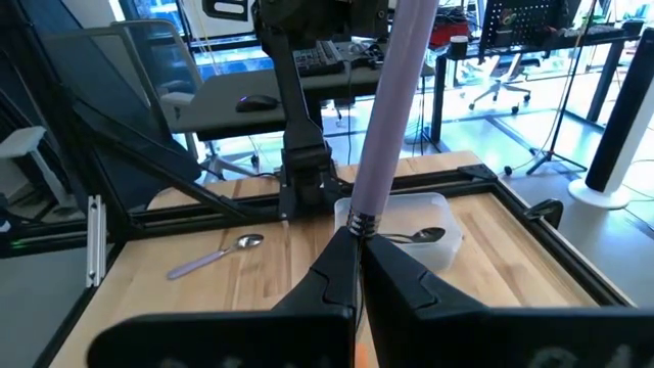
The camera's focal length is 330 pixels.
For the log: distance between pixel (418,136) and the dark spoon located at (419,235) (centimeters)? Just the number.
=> 238.9
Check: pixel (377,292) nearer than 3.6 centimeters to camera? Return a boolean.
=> false
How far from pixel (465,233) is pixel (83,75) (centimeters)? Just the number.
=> 176.3
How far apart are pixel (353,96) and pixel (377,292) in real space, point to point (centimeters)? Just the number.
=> 93.3
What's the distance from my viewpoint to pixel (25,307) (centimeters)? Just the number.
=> 51.1
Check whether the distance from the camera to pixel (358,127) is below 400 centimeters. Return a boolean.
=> true
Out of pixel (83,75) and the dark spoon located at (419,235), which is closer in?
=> dark spoon located at (419,235)
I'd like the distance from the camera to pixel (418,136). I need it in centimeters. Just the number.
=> 282.4
